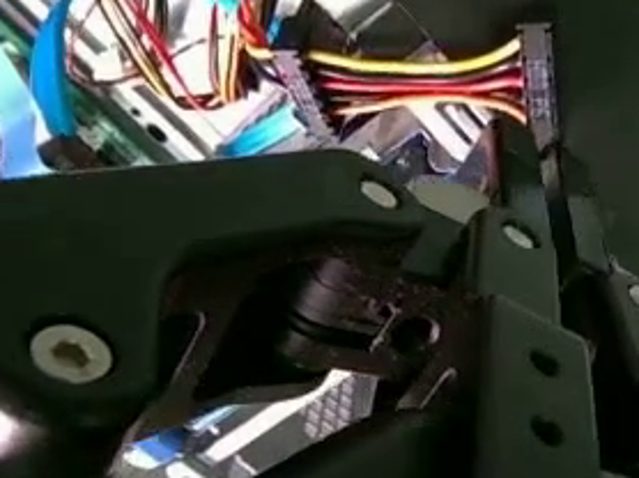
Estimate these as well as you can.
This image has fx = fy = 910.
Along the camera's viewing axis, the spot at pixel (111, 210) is 9.2 cm out.
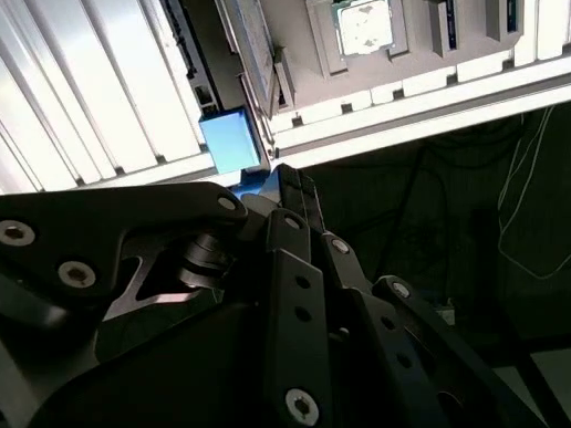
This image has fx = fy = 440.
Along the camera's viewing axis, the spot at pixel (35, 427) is 5.2 cm out.
